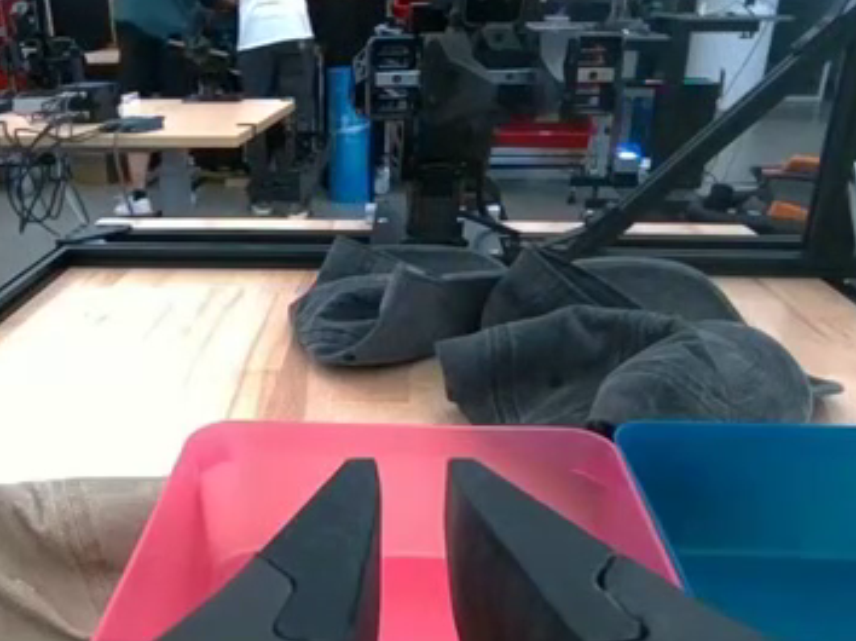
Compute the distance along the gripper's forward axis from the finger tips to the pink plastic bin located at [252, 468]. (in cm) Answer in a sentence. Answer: The approach-axis offset between the TCP and the pink plastic bin located at [252, 468] is 23.0 cm.
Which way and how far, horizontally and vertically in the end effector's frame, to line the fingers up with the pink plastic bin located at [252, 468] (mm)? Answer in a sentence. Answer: To center the pink plastic bin located at [252, 468] on the tool axis, the gripper moves 53 mm to the left and 114 mm down.
